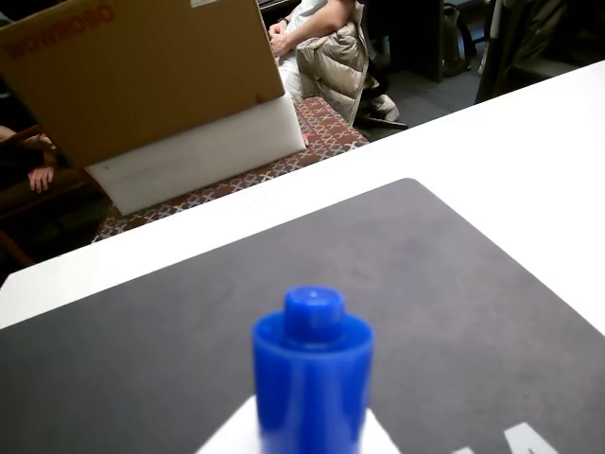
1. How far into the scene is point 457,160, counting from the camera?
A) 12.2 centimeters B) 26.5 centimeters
B)
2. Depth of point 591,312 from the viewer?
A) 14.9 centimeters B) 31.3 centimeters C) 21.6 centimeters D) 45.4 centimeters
A)
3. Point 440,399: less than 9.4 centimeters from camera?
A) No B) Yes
A)
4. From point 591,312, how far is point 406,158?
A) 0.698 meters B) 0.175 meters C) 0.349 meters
B)
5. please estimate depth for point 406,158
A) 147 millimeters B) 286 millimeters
B)
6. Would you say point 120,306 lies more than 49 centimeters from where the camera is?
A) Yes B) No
B)
